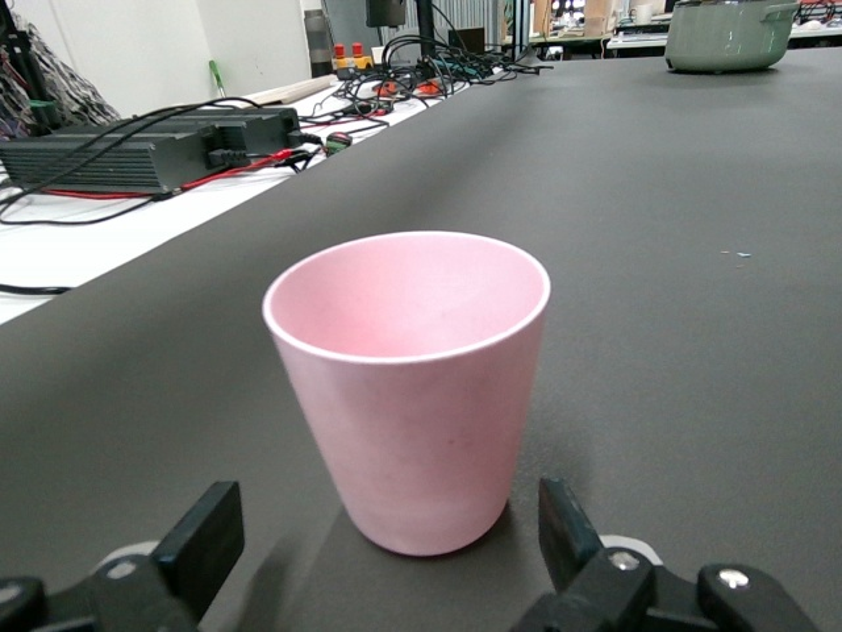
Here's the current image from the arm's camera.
(1) How far does the camera sit from the cup seen at (411, 382)?
Solution: about 11.1 cm
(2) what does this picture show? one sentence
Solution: A close view of a pink cup on a dark grey tabletop between open black gripper fingers, with cables, electronics and a green pot further back.
(3) What is the maximum extent of the cup seen at (411, 382)?
Solution: about 9.8 cm
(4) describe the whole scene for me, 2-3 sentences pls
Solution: A pink cup stands upright on a dark grey surface, with two black gripper fingers open in front of it. To the left there's a white surface with black finned boxes and a tangle of black and red cables. A pale green pot sits at the far right, with more cluttered tables in the background.
(5) Teleop here, how wide is the cup seen at (411, 382) so I can set the jaws?
Solution: about 6.6 cm
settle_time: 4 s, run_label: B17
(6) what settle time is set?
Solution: 4 s
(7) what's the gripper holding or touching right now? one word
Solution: Nothing
